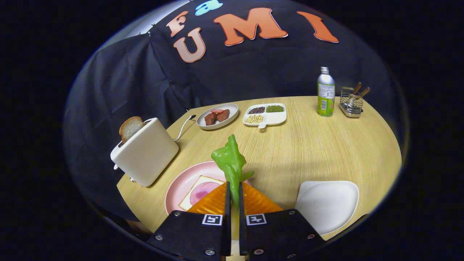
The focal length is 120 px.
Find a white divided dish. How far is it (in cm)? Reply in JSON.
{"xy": [277, 117], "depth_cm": 38.8}
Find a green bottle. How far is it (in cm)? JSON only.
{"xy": [326, 92], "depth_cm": 26.6}
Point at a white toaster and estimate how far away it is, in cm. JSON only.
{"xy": [146, 154], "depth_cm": 28.3}
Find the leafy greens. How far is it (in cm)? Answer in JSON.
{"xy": [230, 163], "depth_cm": 15.5}
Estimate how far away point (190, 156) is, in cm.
37.3
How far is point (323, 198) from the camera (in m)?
0.137
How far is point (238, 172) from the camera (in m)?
0.145
